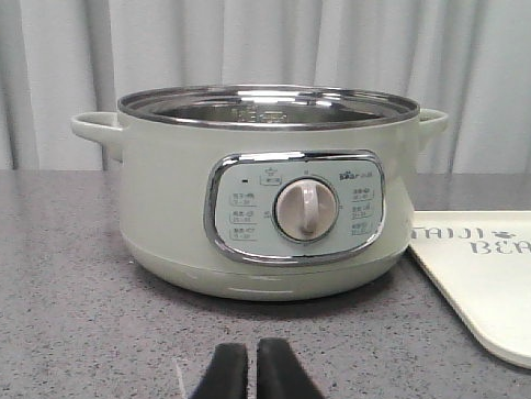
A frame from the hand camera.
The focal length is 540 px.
Considering only width, is the knob at [305, 206] too wide to pass between fingers opened to 20mm? Format: JSON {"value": true}
So if the knob at [305, 206] were to go to where the cream-white tray at [524, 275] is, what's that move in the camera's left/right, up/down and forward/back? In millimeters, please. Count right and down and forward as positive. Format: JSON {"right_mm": 190, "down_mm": 49, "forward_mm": 111}
